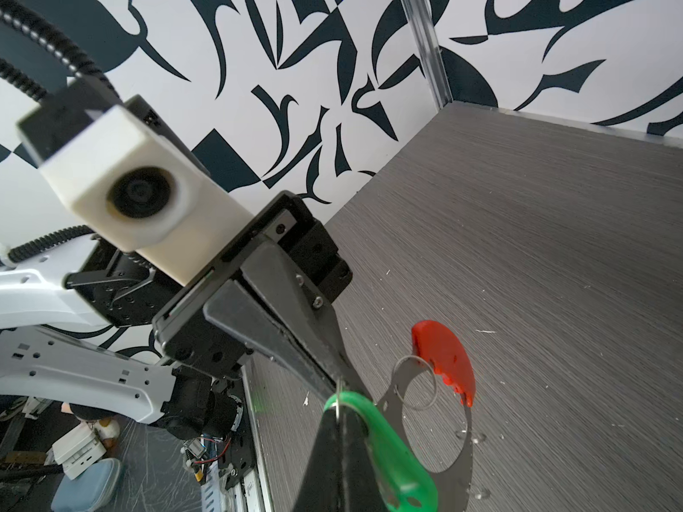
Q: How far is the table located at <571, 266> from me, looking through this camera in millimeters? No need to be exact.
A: 363
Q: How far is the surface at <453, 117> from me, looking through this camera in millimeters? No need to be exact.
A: 657
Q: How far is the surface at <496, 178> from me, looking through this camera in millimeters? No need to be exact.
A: 500
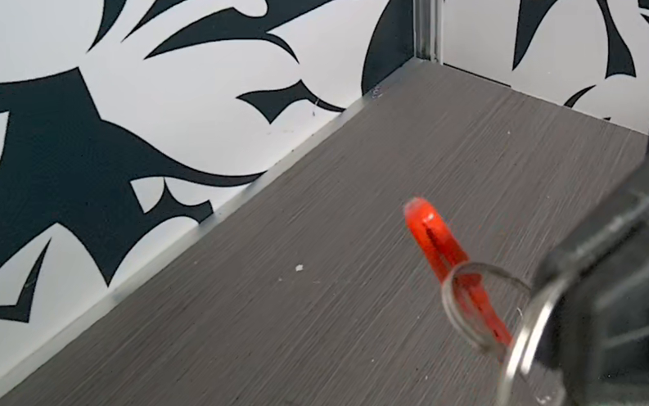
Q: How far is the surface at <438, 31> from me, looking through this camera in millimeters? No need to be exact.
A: 841
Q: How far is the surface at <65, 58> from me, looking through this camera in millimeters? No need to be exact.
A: 487
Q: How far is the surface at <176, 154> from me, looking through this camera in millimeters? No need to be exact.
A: 594
